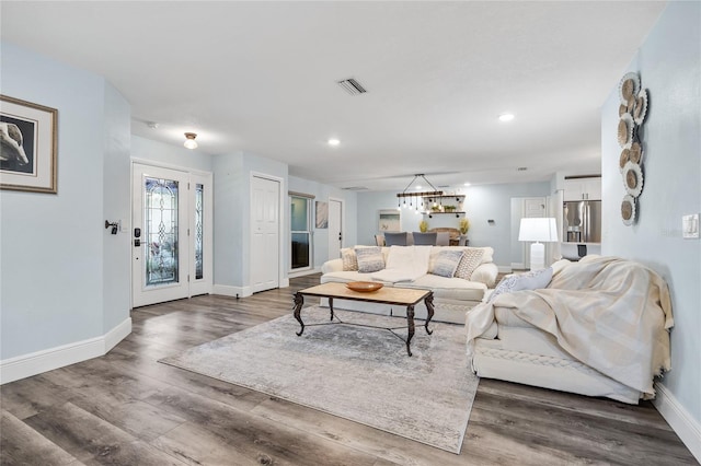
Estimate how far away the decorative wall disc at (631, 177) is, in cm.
238.3
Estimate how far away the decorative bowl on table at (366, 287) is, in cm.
340.4
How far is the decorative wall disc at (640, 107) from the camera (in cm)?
226.8
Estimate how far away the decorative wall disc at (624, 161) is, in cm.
254.2
